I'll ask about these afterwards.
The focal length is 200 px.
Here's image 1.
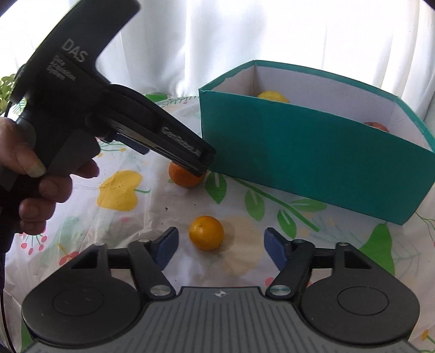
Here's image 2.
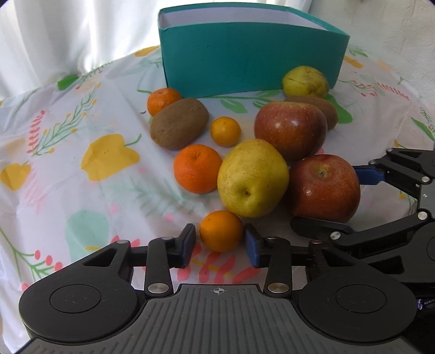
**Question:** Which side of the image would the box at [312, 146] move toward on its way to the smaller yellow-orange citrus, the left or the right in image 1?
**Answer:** left

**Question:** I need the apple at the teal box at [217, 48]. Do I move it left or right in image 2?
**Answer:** left

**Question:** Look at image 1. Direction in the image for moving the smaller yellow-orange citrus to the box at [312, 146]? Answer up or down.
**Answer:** up

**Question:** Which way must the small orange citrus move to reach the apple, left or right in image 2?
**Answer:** right

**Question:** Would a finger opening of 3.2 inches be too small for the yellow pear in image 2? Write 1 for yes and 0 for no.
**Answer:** 0

